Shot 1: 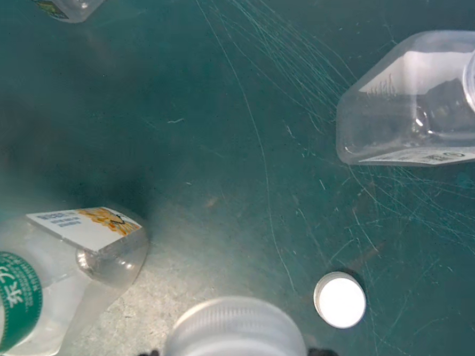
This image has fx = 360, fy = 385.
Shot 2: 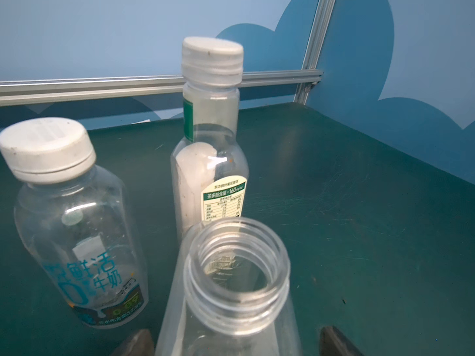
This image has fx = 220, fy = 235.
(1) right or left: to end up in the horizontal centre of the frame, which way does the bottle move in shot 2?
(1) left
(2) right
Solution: 2
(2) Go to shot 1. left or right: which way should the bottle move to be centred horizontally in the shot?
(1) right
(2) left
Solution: 2
